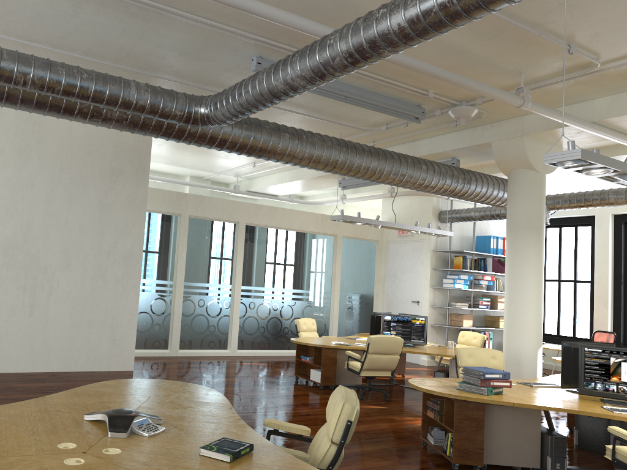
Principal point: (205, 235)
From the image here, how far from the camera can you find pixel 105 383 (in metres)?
4.58

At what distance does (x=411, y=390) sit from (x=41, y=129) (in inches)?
304

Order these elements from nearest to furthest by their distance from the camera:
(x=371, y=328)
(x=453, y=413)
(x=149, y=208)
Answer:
(x=453, y=413)
(x=371, y=328)
(x=149, y=208)

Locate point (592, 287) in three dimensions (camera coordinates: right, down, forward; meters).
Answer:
(9.61, 1.30, 13.47)

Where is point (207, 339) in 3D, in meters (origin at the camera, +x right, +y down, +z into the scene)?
(0.06, 2.32, 11.98)

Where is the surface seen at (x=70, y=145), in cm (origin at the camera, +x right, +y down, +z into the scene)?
(-224, -149, 907)

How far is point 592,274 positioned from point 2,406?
1478cm

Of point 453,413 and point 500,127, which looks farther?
point 500,127

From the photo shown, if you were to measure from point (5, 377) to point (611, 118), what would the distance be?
29.9 feet

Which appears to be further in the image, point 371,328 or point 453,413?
point 371,328

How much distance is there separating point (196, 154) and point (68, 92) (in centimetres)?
692

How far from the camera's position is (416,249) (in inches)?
534

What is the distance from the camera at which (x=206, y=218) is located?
12.0 m

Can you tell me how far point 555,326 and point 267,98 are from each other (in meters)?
18.5

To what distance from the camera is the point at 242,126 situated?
681 centimetres

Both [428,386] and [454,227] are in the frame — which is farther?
[454,227]

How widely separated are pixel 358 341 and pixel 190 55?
610 centimetres

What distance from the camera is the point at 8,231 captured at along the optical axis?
855cm

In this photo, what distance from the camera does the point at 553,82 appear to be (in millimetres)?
6723

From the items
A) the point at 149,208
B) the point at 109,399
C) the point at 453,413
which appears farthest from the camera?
the point at 149,208

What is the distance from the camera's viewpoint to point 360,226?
14.2 m

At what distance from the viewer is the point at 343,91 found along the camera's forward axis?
23.7ft

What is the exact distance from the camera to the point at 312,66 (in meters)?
4.41
